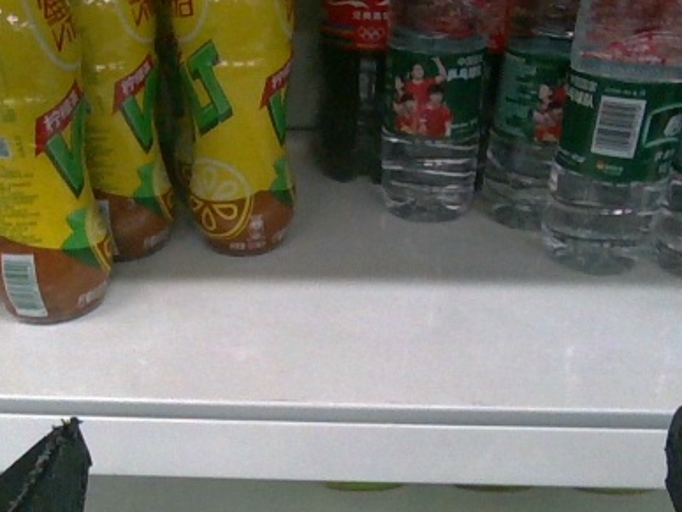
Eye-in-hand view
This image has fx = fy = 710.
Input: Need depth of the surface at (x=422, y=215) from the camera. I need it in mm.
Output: Roughly 490 mm
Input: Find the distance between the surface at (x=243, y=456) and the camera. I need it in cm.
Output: Roughly 31.6 cm
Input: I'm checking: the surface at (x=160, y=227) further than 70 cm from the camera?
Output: No
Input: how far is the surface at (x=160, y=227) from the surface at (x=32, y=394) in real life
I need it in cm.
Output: Roughly 14.7 cm
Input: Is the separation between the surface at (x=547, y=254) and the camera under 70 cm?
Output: Yes
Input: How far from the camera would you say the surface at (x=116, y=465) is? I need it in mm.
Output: Roughly 316 mm
